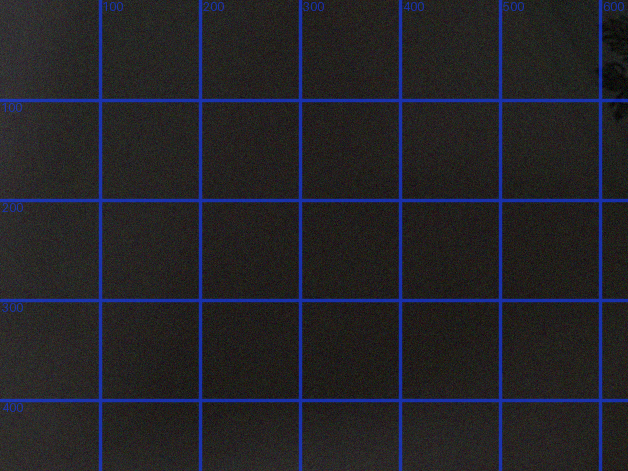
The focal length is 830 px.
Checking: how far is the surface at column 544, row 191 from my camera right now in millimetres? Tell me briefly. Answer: I'd estimate 112 millimetres.
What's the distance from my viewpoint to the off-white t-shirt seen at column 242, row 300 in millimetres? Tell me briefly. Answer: Close to 121 millimetres.
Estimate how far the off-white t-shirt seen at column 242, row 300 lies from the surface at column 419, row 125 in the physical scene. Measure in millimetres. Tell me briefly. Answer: About 36 millimetres.
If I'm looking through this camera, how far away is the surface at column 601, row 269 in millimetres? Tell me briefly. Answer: The camera is 110 millimetres from the surface at column 601, row 269.
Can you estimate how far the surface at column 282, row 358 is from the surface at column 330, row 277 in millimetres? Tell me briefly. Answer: My estimate is 14 millimetres.
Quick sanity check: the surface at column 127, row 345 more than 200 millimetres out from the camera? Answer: no
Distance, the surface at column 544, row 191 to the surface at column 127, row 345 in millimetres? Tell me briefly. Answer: I get 65 millimetres.
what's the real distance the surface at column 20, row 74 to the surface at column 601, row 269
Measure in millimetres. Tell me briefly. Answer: Looks like 92 millimetres.
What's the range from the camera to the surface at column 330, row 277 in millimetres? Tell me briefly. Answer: About 118 millimetres.
